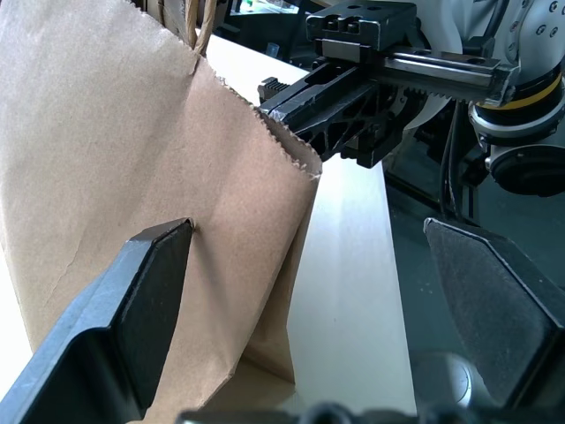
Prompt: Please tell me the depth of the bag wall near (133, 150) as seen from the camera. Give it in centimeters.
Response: The bag wall near (133, 150) sits about 10.7 cm away.

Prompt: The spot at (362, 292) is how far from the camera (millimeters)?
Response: I'd say 239 mm.

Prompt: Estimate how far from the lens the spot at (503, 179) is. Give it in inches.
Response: The depth is 11.3 in.

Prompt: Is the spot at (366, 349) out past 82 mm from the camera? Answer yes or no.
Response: Yes.

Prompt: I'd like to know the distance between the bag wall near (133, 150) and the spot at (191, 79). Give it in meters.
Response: Somewhere around 0.029 m.

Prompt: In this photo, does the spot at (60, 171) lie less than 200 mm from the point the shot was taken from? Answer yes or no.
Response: Yes.

